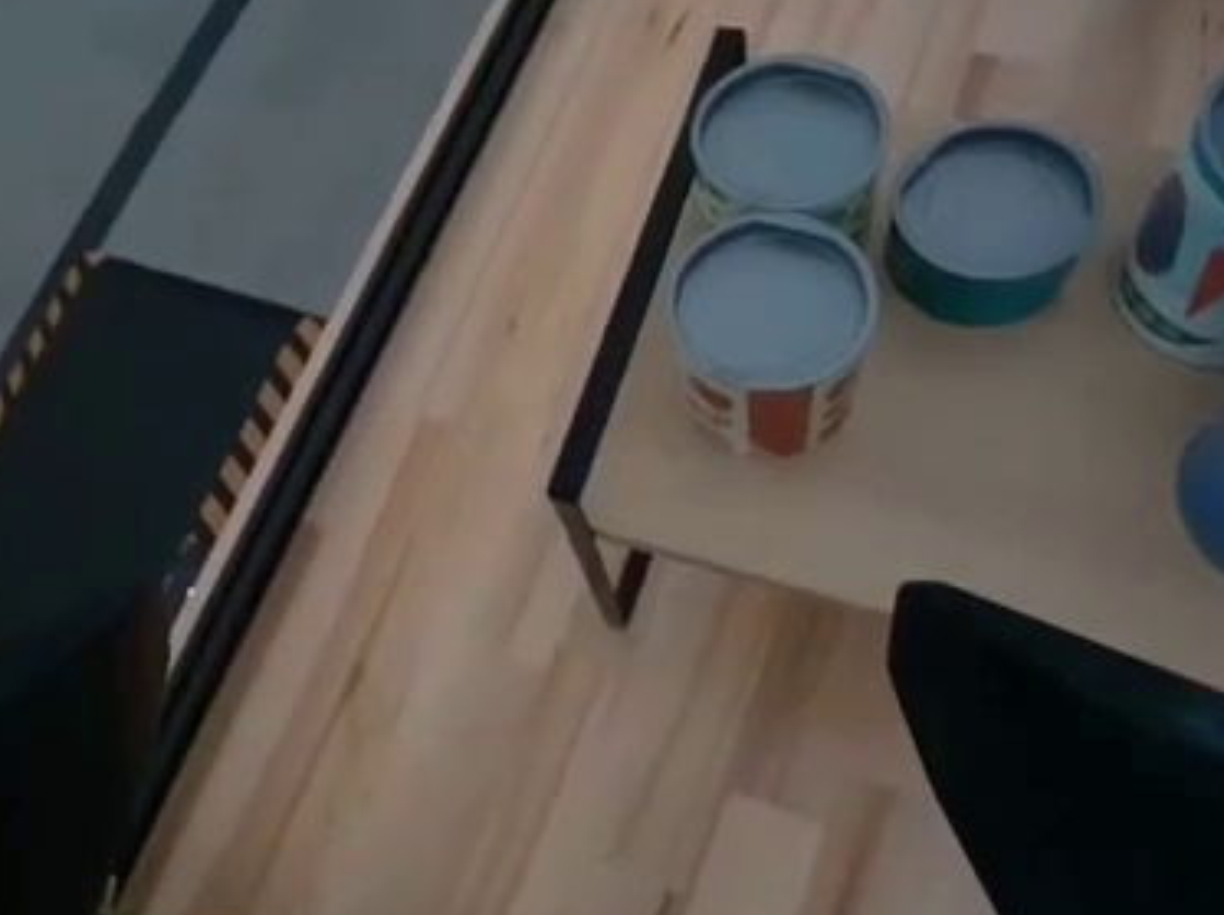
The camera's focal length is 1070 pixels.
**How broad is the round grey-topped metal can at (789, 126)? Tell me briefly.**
roughly 6.5 centimeters

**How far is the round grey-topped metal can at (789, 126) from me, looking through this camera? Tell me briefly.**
It's roughly 36.4 centimeters from the lens.

